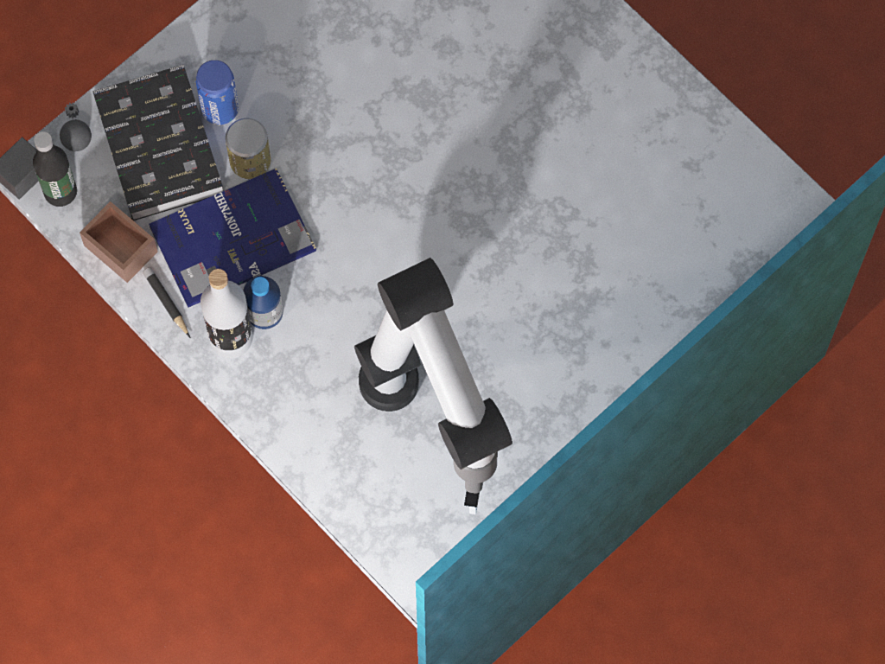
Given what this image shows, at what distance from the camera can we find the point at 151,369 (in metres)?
5.618

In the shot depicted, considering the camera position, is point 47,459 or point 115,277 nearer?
point 115,277

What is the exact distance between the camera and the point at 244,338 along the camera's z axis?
4.830 metres

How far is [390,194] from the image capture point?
16.380 feet

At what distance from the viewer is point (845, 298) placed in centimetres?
528.8

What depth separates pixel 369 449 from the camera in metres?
4.837

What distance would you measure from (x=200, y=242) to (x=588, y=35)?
2.636 feet

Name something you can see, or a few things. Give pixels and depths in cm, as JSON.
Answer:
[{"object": "jar", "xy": [217, 92], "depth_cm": 490.3}, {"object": "book", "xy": [232, 235], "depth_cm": 495.2}]

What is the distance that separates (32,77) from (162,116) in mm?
908

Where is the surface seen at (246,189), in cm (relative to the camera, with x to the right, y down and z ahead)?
(-34.7, -25.2, 498.1)

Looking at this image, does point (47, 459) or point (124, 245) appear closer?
point (124, 245)

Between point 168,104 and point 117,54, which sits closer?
point 168,104

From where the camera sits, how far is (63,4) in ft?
19.300

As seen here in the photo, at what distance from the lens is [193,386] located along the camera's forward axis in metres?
4.874

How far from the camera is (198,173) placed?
496.7cm

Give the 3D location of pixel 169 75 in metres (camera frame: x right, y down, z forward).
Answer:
(-0.488, -0.458, 5.029)

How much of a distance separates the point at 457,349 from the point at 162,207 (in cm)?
98.0

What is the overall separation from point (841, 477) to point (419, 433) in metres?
1.087
